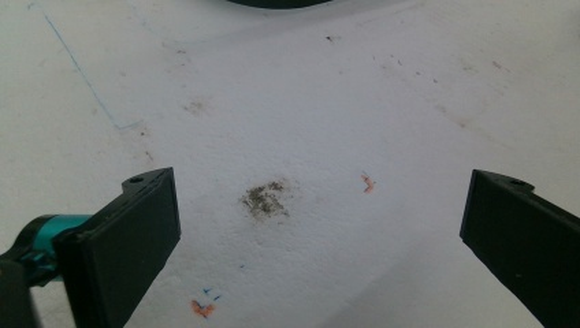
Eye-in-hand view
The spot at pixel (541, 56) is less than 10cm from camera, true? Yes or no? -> No
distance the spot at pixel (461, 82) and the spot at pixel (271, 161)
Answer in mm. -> My estimate is 173mm.
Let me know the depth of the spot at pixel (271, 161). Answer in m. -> About 0.159m from the camera.
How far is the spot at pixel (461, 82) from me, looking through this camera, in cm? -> The depth is 23.1cm.
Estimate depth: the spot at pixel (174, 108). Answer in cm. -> Roughly 17.2cm.
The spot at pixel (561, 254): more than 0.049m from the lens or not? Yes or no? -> Yes
